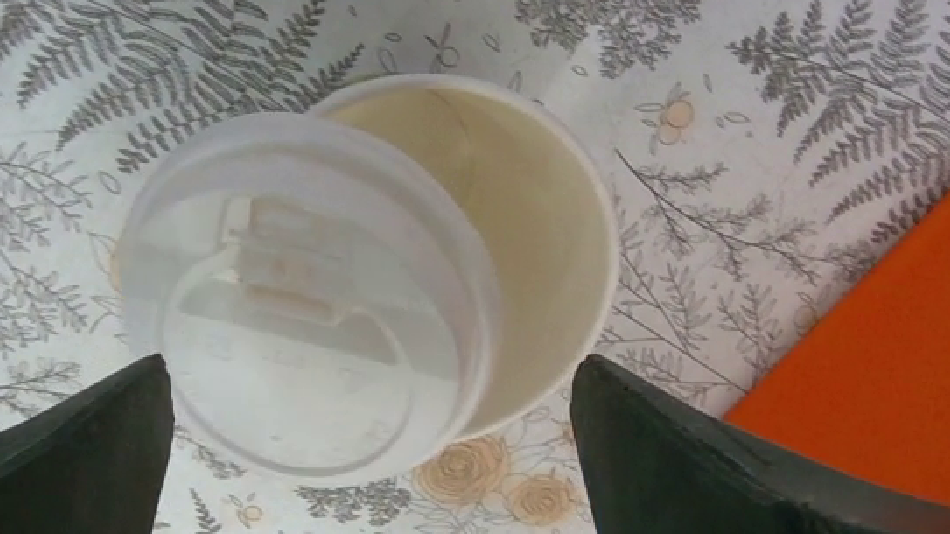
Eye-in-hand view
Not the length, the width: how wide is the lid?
Something like 3.1 inches.

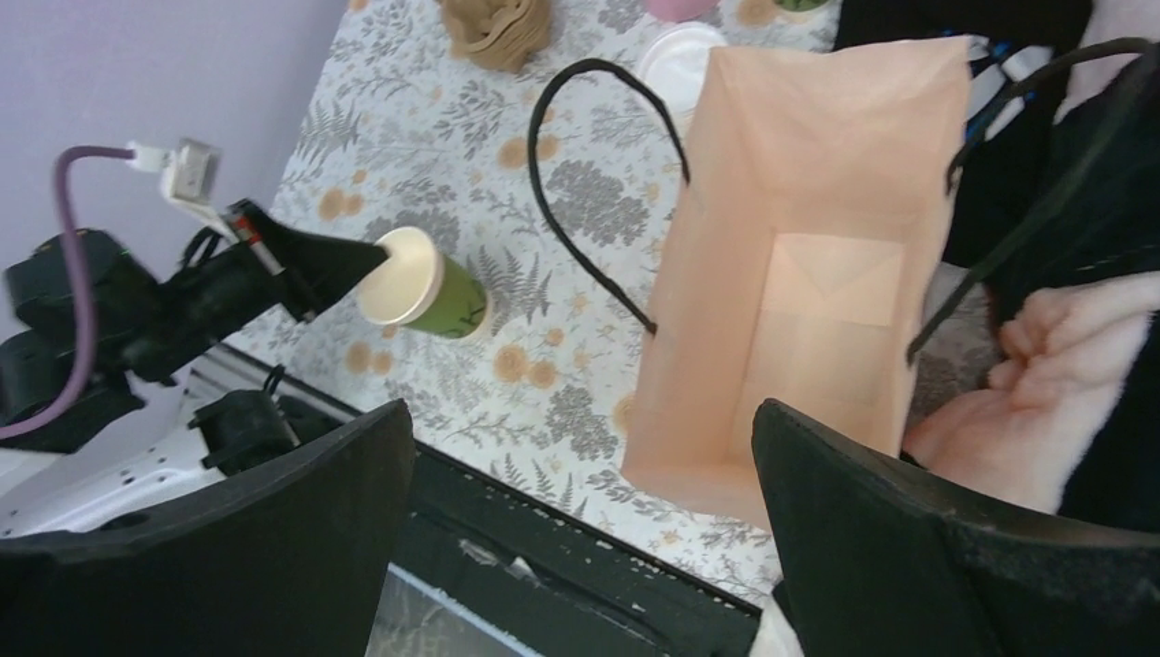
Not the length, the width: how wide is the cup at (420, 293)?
Something like 4.2 inches.

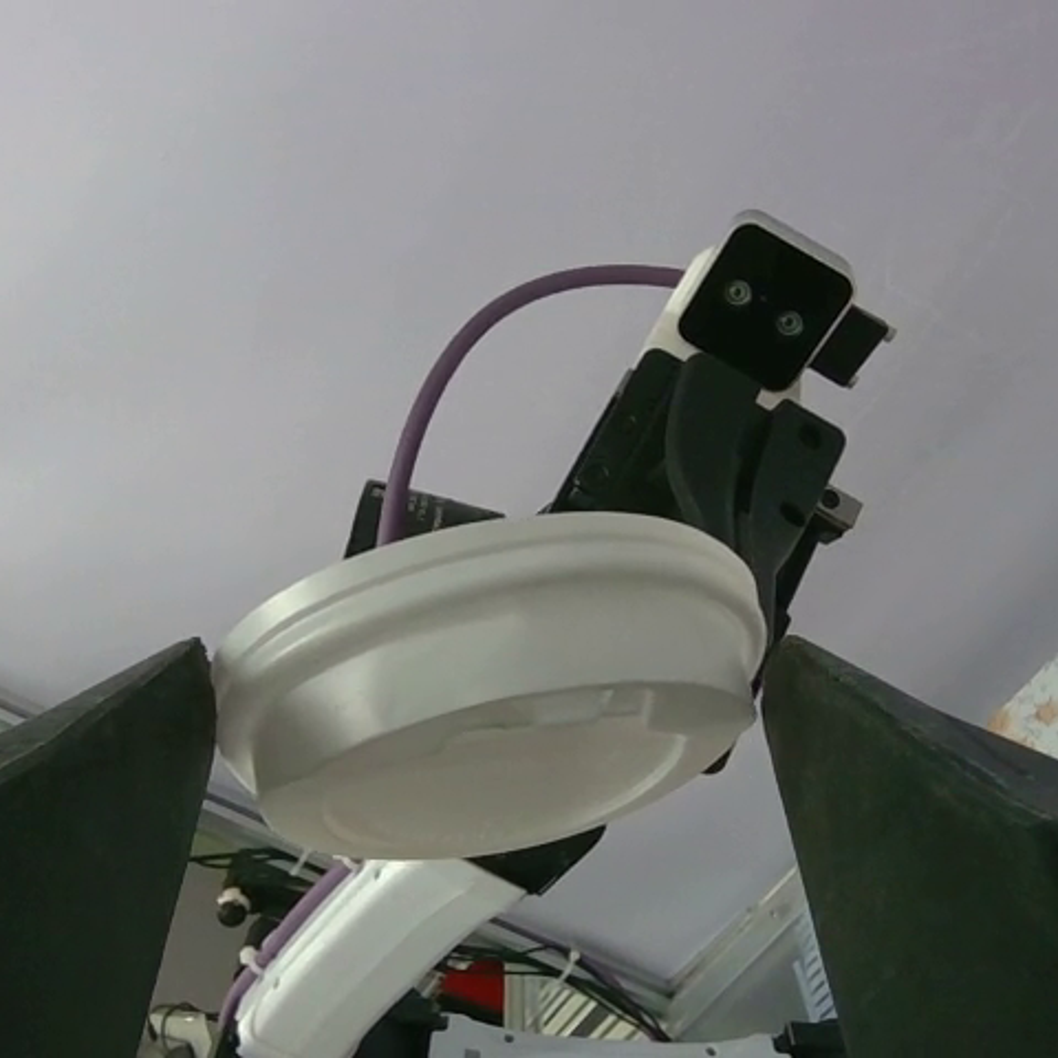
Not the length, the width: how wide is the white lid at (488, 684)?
Something like 3.4 inches.

